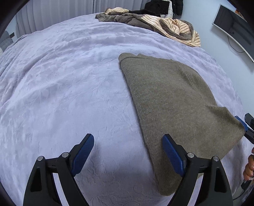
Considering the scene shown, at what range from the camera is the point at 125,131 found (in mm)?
155

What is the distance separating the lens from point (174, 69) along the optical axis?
0.207 m

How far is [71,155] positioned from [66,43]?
1.218 feet

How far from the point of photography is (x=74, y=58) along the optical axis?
0.758 feet

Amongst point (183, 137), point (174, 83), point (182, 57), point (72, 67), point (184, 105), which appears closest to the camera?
point (183, 137)

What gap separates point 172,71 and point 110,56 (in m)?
0.164

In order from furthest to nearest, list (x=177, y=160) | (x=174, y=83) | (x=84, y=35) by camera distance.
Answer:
(x=84, y=35) → (x=174, y=83) → (x=177, y=160)

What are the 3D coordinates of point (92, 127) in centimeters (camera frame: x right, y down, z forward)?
(-5.8, 3.2, 15.4)

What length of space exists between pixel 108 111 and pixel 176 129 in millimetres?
117

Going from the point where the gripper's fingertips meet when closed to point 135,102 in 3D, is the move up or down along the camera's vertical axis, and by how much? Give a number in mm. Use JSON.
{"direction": "up", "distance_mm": 45}

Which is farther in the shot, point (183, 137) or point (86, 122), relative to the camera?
point (86, 122)

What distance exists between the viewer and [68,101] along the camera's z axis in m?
0.172

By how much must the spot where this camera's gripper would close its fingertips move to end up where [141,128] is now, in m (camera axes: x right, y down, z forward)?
(0.023, -0.001, 0.028)

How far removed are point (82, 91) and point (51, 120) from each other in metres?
0.088

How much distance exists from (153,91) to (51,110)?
0.206m

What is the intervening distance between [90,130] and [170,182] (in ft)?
0.485

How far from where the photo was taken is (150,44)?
28.8 cm

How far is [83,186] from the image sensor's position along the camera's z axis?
9.7 cm

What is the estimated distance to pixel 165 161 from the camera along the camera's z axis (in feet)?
0.378

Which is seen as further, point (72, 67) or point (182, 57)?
point (182, 57)

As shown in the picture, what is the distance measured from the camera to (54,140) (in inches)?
5.24

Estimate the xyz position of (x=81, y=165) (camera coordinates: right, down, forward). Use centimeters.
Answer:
(-4.4, 5.5, 7.4)

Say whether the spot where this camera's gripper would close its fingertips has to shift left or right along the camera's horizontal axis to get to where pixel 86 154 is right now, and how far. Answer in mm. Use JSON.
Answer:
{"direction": "left", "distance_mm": 45}

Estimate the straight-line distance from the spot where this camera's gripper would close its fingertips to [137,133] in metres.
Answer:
0.028

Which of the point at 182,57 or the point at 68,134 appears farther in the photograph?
the point at 182,57

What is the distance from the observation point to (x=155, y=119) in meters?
0.144

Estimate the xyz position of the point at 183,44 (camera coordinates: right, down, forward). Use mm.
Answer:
(256, -292, 324)
